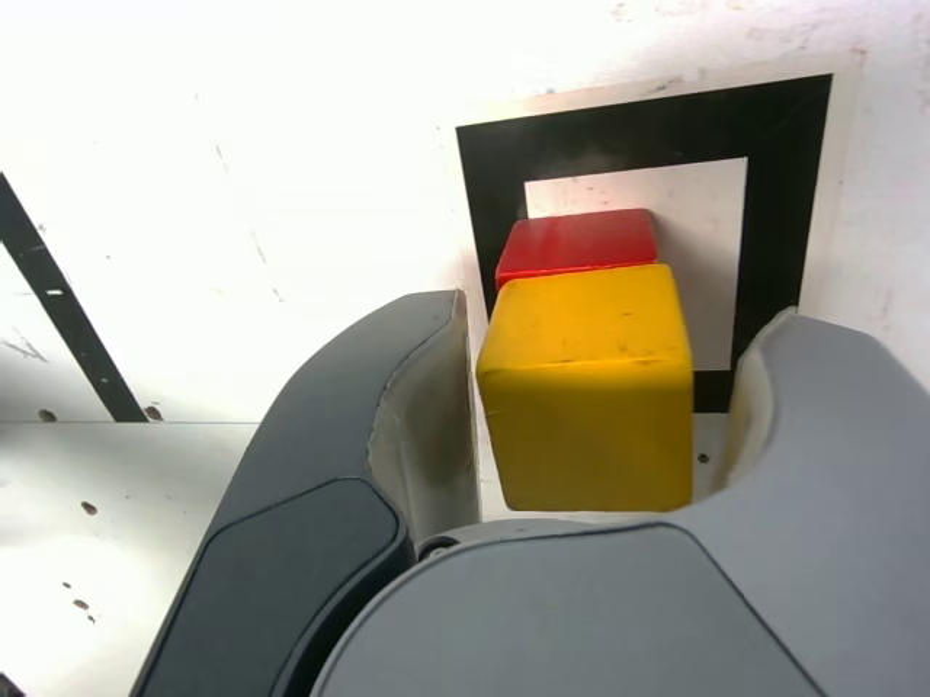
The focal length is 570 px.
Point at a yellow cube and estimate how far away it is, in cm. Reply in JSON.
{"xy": [589, 385], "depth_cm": 10.8}
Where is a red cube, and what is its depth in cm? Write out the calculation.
Location: (576, 243)
Endpoints: (501, 256), (654, 230)
Apparent size = √((654 - 501)² + (256 - 230)²) = 155 px
Actual size ≈ 4.1 cm
Distance = focal length × actual size / apparent size = 570 × 4.1 / 155 = 15.1 cm
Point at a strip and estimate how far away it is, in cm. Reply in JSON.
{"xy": [42, 289], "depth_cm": 23.4}
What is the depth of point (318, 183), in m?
0.18
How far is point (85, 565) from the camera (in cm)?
35.3
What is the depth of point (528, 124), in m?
0.16
